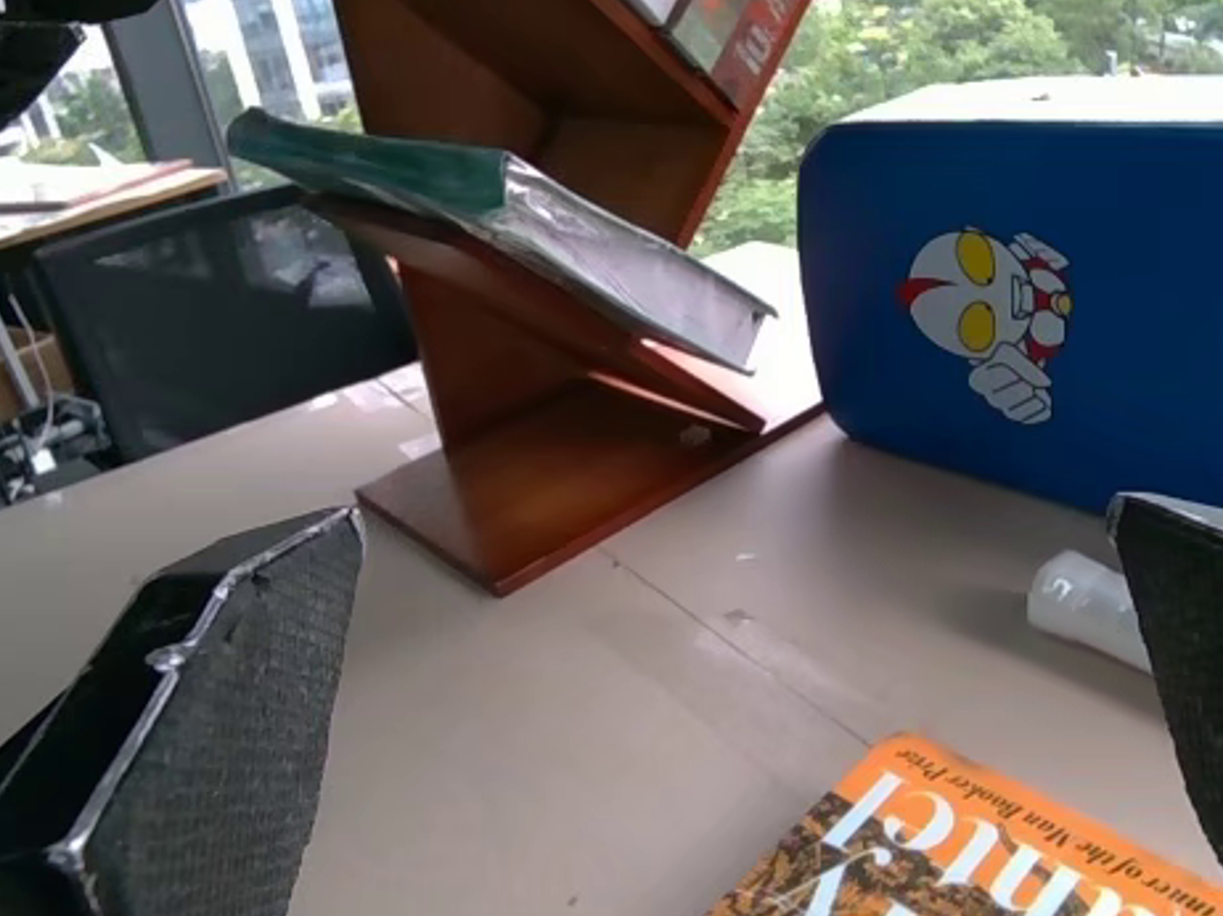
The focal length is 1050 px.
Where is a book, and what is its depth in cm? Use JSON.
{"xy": [573, 236], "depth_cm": 38.5}
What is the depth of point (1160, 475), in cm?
40.3
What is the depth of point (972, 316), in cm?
44.4
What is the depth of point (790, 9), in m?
0.510
